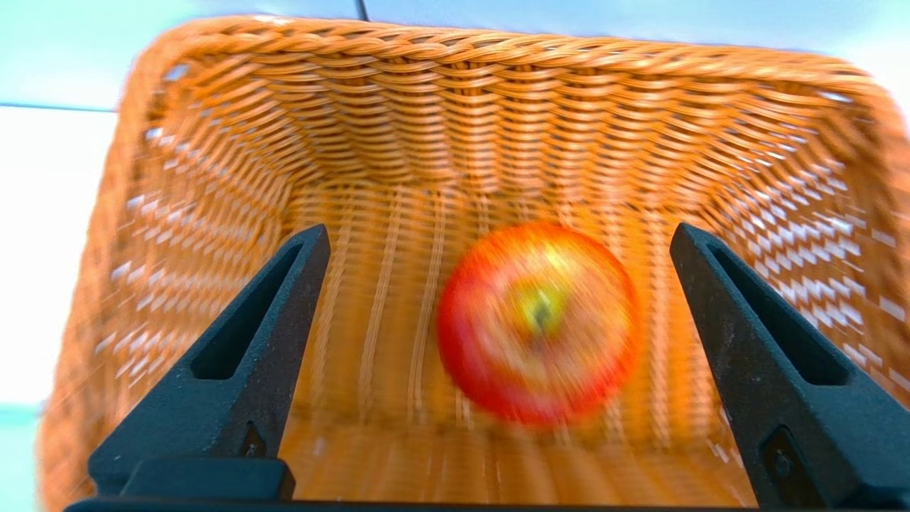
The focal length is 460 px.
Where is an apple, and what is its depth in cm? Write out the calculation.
Position in the image: (538, 326)
Edge pixels: (531, 223), (545, 424)
Size in the image = √((545 - 531)² + (424 - 223)²) = 201 px
Real size ≈ 7.3 cm
Depth = focal length × real size / size in the image = 460 × 7.3 / 201 = 16.7 cm
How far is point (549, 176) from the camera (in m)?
0.231
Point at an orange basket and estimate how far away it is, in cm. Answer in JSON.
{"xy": [418, 137], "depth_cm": 21.3}
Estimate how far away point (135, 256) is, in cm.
16.7
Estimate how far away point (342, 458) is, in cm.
19.8
